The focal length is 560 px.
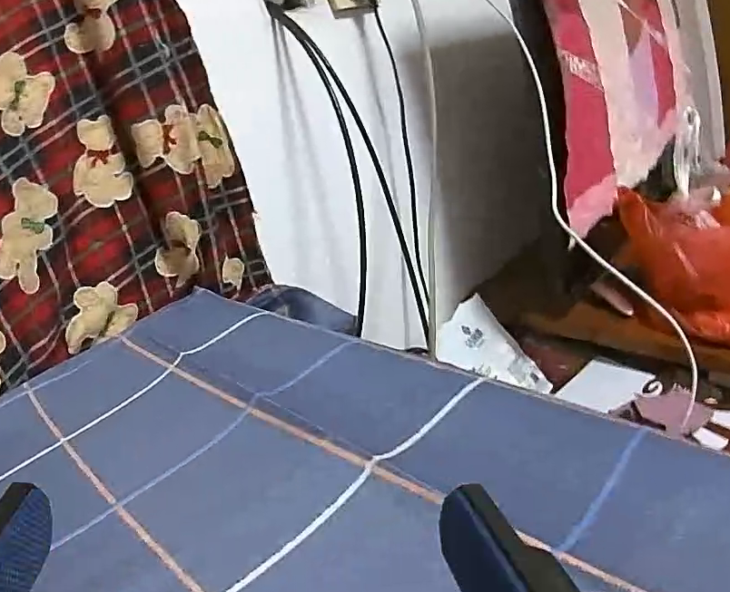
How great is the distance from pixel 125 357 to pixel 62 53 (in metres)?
0.255

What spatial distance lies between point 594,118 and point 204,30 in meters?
0.463

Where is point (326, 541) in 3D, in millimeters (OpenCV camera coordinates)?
(-12, 97, 207)

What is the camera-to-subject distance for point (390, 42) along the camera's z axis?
0.619m

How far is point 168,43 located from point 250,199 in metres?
0.160

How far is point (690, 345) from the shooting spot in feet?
2.030

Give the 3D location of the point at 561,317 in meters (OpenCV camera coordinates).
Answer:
(0.276, 0.026, 0.745)

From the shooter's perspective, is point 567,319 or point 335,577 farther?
point 567,319

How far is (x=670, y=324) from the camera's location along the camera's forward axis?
65.0 centimetres

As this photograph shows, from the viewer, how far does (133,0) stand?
37.4 centimetres

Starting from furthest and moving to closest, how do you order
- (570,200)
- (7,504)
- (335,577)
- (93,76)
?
(570,200)
(93,76)
(335,577)
(7,504)

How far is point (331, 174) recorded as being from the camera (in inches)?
23.78

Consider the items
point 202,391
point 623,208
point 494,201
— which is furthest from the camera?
point 494,201

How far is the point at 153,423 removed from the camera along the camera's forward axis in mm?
308

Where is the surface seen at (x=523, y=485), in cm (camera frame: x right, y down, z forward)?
(6.8, 7.5, 21.4)

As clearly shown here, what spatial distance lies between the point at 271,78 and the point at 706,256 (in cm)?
54.2

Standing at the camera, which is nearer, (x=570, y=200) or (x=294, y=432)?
(x=294, y=432)

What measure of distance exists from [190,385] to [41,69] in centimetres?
27.8

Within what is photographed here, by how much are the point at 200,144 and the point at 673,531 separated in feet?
1.400

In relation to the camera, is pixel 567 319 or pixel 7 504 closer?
pixel 7 504

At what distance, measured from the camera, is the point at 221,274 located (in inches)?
18.94

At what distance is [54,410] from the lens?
34.4 cm

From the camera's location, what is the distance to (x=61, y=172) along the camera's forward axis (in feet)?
1.272
